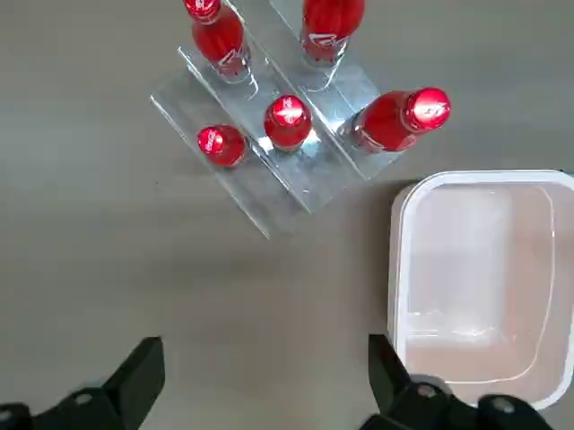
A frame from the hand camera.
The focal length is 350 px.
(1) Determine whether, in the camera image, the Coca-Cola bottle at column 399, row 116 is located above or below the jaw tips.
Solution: The Coca-Cola bottle at column 399, row 116 appears above the jaw tips in the camera image.
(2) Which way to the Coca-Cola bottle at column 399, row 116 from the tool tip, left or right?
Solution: Pretty sure it's right.
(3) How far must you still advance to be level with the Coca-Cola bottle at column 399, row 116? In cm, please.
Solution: About 10.6 centimeters.
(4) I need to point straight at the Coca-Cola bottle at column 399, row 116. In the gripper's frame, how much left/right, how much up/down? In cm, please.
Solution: The gripper should go 8.8 centimeters right and 11.4 centimeters up.
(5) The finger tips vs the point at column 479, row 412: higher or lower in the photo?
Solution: The finger tips are higher in the photo.
